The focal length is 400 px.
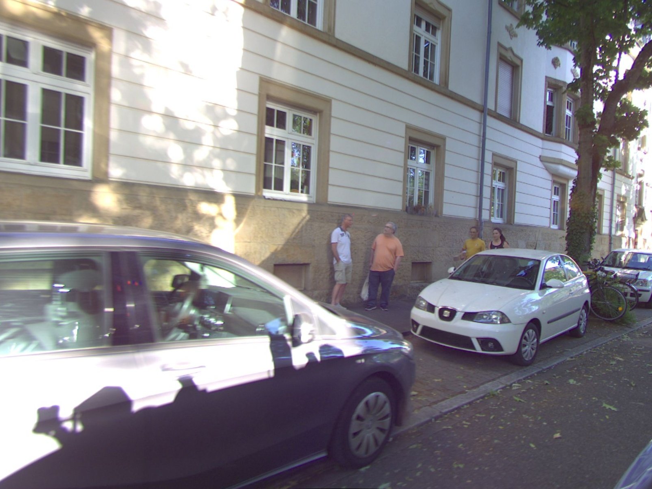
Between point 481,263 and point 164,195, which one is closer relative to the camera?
point 164,195

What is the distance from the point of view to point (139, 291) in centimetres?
319

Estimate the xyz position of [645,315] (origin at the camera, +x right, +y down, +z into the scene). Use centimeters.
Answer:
(730, 156, 900)

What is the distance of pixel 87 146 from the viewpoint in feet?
18.4

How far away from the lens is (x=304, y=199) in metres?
7.83

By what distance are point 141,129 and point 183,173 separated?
2.63 feet

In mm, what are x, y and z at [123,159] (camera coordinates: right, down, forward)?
(-2786, -1129, 5657)

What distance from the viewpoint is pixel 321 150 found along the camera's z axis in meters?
7.82

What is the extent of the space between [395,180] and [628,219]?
17.8 meters

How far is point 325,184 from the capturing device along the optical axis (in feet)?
25.8

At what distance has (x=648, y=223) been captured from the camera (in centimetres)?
2273

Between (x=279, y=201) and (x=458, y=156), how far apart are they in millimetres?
5706

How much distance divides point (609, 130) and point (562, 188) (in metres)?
6.85

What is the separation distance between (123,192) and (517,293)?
5.45 meters

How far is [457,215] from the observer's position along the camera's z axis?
419 inches

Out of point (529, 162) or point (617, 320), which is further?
point (529, 162)

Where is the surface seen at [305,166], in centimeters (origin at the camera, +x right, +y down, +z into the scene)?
(-40, -144, 779)

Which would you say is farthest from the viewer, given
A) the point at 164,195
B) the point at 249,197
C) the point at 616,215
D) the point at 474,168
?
the point at 616,215

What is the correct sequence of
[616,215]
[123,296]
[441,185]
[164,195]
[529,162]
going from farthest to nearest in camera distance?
[616,215] > [529,162] > [441,185] > [164,195] > [123,296]

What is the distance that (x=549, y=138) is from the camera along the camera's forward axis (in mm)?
13800

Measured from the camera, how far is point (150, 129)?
231 inches

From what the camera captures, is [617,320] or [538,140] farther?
[538,140]

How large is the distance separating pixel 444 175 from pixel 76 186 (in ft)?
26.2
